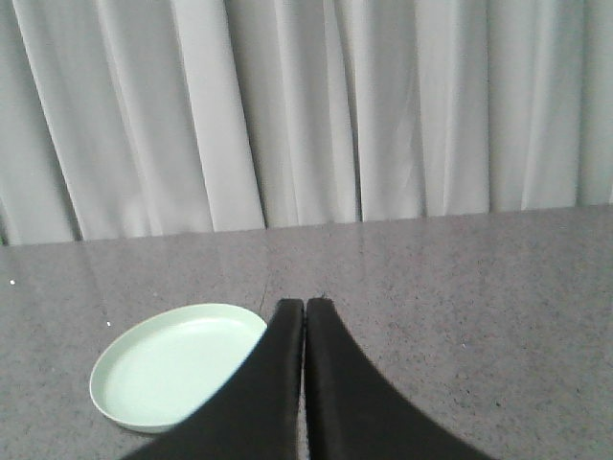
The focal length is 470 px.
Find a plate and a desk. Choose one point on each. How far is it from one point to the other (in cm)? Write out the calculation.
Plate: pixel (168, 368), depth ≈ 49.0 cm
Desk: pixel (479, 316), depth ≈ 52.4 cm
Gap in the image plane ≈ 33.8 cm
Depth gap = 52.4 - 49.0 = 3.4 cm
Distance = √(gap in the image plane² + depth gap²) = √(33.8² + 3.4²) = 34.0 cm
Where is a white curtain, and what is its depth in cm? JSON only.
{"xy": [306, 105], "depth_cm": 77.2}
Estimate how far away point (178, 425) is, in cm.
6.5
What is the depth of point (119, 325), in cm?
56.8
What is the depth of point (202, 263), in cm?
69.2
